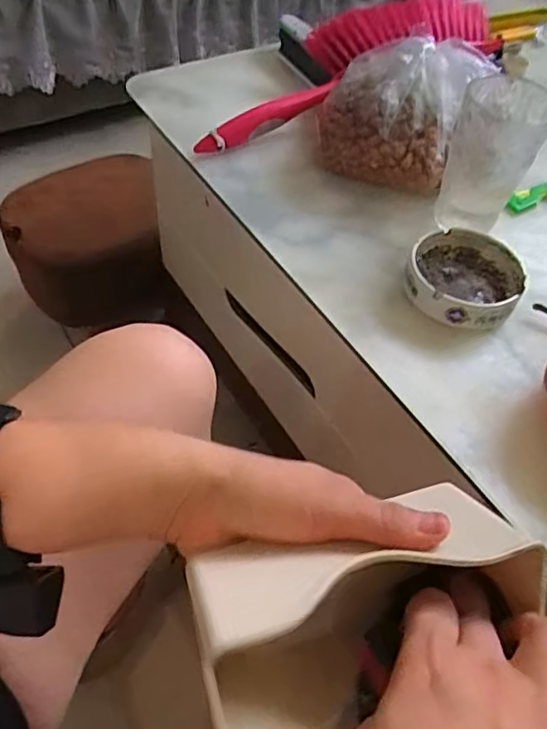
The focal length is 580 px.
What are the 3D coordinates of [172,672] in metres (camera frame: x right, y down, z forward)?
(-0.124, 0.380, 0.719)

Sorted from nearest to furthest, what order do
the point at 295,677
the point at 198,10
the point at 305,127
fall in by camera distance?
the point at 295,677 → the point at 305,127 → the point at 198,10

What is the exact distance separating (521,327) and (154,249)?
59.5cm

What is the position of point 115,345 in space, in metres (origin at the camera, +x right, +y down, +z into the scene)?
(-0.119, -0.014, 0.438)

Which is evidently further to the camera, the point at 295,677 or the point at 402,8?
the point at 402,8

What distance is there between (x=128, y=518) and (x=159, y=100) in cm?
57.0

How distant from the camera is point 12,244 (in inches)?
34.14

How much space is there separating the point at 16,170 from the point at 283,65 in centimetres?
78.9

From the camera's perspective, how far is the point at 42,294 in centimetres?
88.3

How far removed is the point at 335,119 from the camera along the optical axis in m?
0.592

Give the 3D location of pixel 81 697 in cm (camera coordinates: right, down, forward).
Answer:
(-23.0, 39.9, 69.8)

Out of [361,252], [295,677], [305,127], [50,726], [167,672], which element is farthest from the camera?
[167,672]

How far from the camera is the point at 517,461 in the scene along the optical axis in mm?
433

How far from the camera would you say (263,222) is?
0.579 meters

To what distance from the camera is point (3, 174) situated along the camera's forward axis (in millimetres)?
1286

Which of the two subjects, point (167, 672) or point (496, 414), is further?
point (167, 672)

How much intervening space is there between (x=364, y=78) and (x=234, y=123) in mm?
140

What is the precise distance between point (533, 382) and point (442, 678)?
31.7 centimetres

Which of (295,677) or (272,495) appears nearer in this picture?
(272,495)

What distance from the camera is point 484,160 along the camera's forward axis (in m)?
0.498

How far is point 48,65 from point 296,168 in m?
0.797

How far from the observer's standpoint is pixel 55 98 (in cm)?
124.7

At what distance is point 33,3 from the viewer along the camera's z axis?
1.082 m
